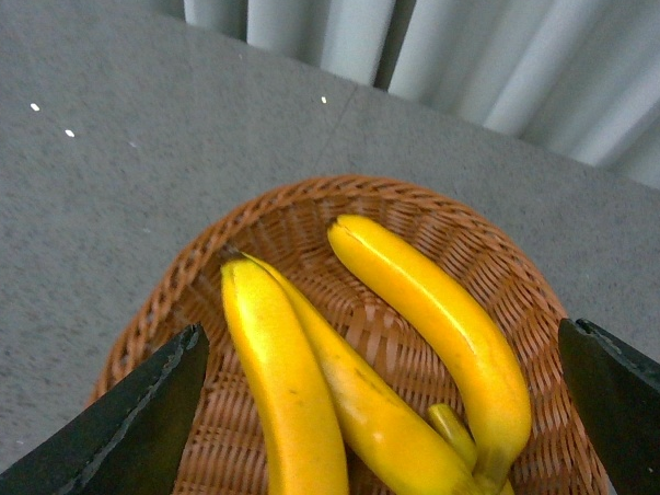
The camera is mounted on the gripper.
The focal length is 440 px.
So how far away from us is the bananas @ 421,299 in this picture, in meters? Round it.
Answer:
0.29
Relative to where the hand is now, is the bananas @ 421,299 left or right?
Answer:
right
